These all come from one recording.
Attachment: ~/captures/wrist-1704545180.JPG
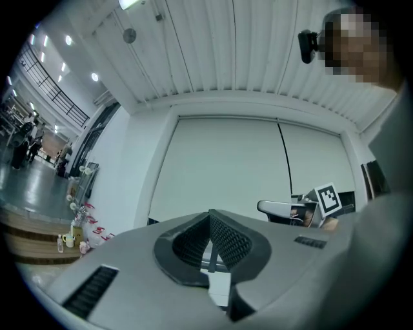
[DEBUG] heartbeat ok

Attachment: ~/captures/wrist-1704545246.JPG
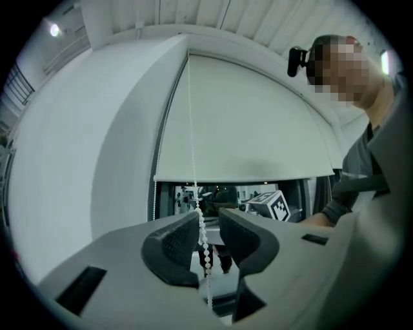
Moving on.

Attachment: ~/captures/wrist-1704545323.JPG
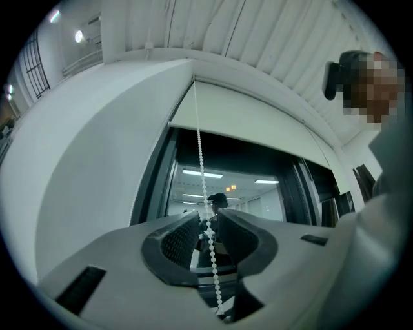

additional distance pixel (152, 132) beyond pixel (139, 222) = 8.8cm
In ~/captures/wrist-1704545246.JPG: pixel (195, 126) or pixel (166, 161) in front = Pixel (166, 161)
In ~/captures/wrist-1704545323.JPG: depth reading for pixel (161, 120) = 36.1cm
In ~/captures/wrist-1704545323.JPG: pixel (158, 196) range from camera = 28.9cm
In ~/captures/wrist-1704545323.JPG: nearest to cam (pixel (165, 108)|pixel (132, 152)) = Pixel (132, 152)
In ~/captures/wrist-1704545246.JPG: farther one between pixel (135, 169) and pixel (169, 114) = Pixel (169, 114)
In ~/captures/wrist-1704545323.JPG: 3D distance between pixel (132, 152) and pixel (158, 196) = 16.3cm
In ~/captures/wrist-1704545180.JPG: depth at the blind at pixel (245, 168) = 106.9cm
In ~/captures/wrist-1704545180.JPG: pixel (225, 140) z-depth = 126.2cm
